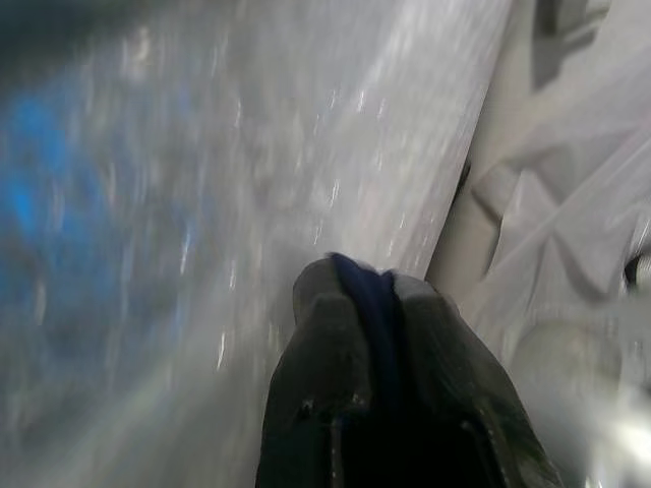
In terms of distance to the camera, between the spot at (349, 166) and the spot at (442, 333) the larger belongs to the spot at (349, 166).
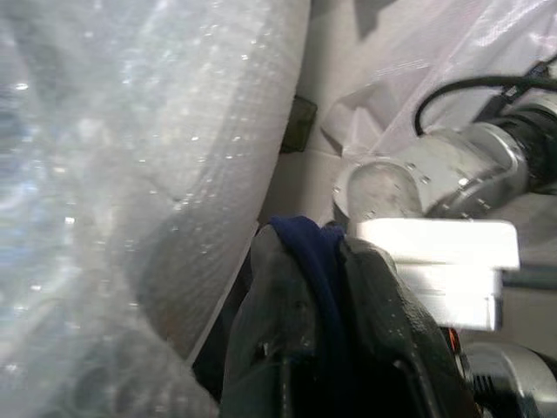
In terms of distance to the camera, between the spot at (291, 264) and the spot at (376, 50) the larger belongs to the spot at (376, 50).
